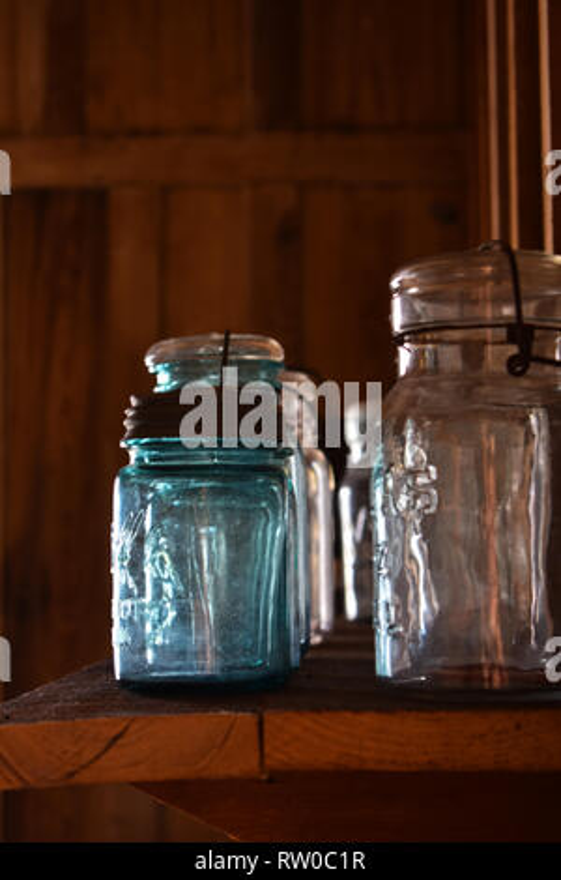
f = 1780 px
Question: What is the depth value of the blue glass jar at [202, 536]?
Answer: 0.675 metres

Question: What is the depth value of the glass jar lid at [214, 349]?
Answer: 0.781 metres

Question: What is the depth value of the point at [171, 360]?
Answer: 0.744 metres

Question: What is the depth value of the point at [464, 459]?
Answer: 0.658 metres

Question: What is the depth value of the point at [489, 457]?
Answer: 0.660 metres

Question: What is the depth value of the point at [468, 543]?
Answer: 0.648 metres

